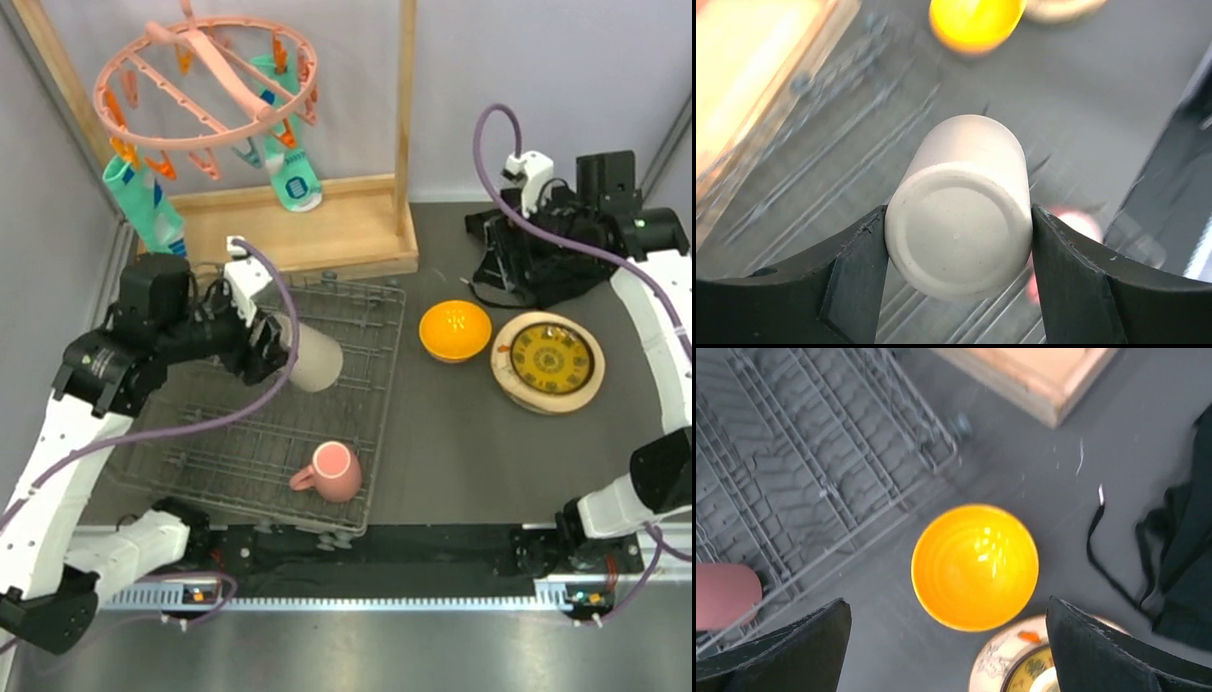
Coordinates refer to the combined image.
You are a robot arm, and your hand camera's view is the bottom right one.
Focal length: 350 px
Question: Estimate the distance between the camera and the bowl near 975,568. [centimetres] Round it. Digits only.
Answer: 38

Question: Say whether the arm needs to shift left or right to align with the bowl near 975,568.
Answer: right

